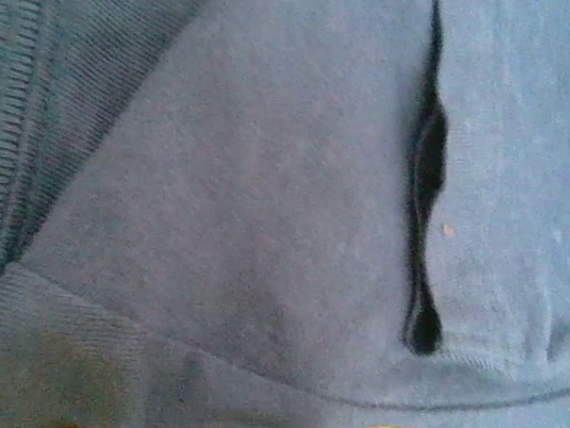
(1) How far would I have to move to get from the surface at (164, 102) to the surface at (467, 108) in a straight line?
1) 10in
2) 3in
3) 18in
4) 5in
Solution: 2)
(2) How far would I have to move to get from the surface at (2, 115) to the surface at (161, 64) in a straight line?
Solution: 1in
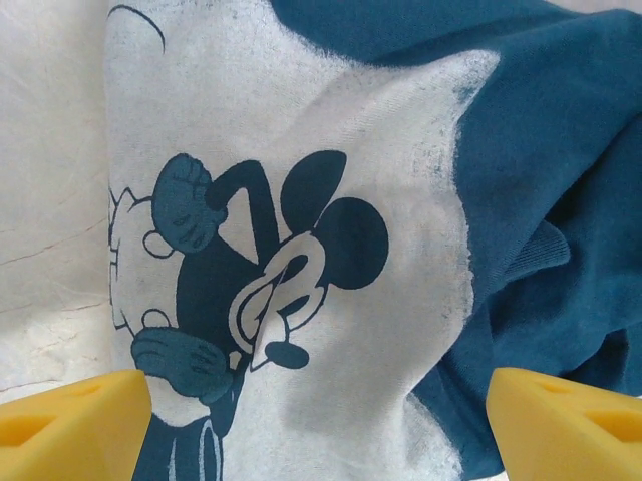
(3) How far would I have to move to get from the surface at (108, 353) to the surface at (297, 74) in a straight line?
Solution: 5in
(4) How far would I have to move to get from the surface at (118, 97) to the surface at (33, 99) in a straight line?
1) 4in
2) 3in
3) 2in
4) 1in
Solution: 4)
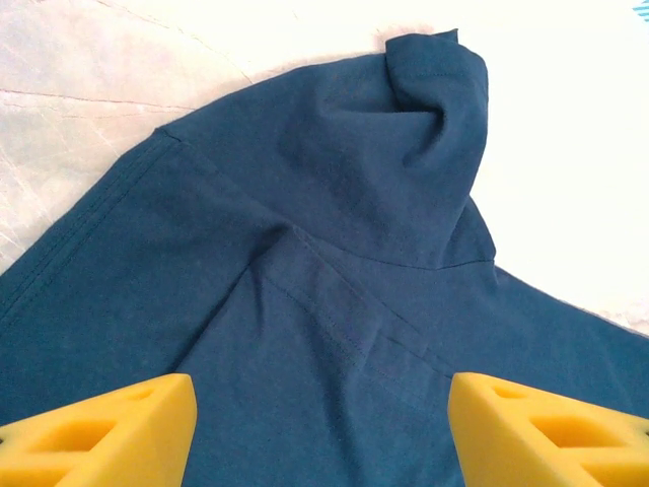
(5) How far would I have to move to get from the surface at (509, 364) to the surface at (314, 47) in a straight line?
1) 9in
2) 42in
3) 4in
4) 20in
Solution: 1)
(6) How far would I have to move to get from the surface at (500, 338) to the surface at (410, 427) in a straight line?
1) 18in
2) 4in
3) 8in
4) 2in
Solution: 2)
